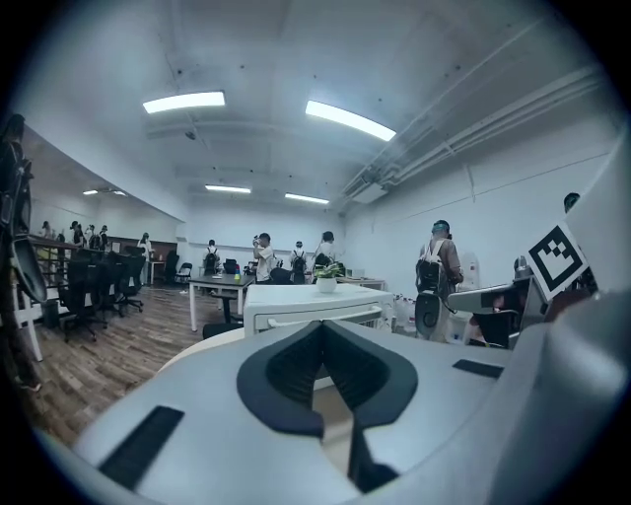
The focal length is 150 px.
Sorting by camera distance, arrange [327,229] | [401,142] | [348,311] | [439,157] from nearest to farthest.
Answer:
[348,311]
[439,157]
[401,142]
[327,229]

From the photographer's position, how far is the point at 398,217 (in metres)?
3.11

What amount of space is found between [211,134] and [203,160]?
0.96 m

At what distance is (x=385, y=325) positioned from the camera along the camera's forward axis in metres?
0.40

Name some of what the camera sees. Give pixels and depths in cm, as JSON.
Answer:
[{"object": "oven", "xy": [315, 306], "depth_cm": 31.4}]

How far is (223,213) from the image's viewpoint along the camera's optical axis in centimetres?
411.0

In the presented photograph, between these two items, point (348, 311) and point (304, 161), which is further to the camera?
point (304, 161)

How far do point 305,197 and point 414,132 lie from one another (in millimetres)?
2837

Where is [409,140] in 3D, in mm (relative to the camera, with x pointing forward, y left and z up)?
(2112, -1701, 2005)

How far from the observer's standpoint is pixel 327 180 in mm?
3829

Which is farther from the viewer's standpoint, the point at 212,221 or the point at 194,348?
the point at 212,221

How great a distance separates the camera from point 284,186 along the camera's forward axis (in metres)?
4.15

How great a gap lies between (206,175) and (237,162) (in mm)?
1161

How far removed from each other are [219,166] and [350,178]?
339.9 cm

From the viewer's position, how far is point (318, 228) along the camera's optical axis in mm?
5090

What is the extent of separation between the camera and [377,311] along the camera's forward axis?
13.24 inches

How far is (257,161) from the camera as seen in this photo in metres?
3.08

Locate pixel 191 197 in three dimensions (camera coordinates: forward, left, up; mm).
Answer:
(3763, 3965, 1642)
